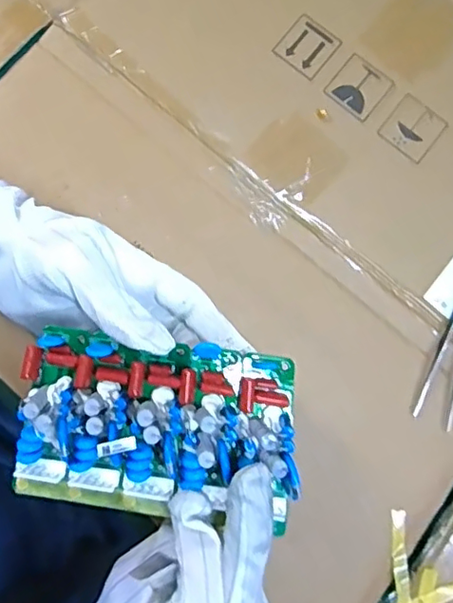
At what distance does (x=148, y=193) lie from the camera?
35.6cm

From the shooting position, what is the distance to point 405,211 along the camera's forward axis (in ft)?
1.25

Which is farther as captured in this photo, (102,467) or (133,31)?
(133,31)

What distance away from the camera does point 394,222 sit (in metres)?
0.38

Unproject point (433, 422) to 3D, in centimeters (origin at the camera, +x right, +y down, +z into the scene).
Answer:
(12.5, 6.8, 38.1)

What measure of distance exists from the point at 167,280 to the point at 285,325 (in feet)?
0.36

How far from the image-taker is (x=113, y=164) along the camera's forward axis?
0.35 m

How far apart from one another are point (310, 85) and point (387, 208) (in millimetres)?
100

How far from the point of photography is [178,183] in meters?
0.36

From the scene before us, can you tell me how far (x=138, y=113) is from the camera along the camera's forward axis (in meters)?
0.35

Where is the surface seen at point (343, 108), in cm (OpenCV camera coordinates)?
(8.2, -13.7, 37.3)

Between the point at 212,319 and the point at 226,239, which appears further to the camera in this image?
the point at 226,239

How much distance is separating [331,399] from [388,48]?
9.74 inches

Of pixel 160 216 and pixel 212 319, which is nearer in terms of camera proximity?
pixel 212 319

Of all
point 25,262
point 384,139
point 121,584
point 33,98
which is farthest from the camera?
point 384,139

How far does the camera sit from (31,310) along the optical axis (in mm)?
292

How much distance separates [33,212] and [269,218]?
0.16m

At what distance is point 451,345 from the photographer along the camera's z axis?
1.260ft

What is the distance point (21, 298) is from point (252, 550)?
157 millimetres

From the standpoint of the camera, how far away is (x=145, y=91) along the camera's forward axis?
0.35m

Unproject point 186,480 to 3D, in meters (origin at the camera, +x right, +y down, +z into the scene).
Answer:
(-0.020, 0.077, 0.273)

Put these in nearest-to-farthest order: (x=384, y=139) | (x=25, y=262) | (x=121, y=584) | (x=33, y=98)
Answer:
(x=25, y=262)
(x=121, y=584)
(x=33, y=98)
(x=384, y=139)

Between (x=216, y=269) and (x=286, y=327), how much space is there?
0.195 ft
